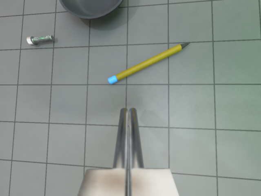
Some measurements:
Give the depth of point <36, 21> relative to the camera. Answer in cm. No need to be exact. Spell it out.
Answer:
Eighteen centimetres
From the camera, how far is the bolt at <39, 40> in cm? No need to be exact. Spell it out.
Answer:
Sixteen centimetres
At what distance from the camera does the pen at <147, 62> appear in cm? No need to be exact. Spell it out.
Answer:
Fourteen centimetres
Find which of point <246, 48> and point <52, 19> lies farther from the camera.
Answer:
Point <52, 19>
